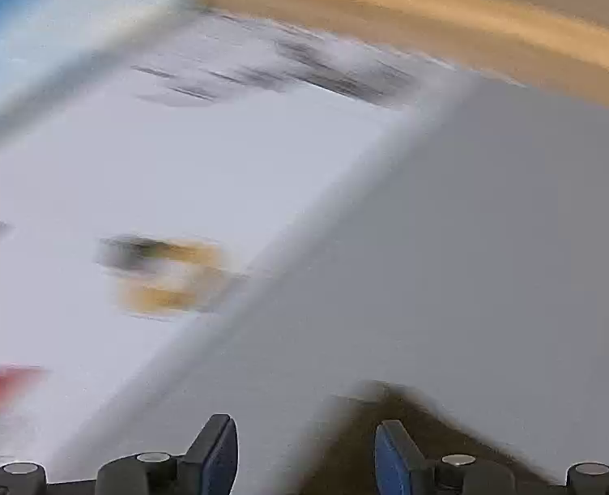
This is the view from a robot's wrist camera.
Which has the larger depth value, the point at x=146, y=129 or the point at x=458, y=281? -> The point at x=146, y=129.
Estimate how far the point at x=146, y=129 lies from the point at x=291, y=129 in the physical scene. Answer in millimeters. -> 115 mm.
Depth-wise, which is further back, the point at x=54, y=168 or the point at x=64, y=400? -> The point at x=54, y=168.
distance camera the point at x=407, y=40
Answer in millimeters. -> 499 mm.
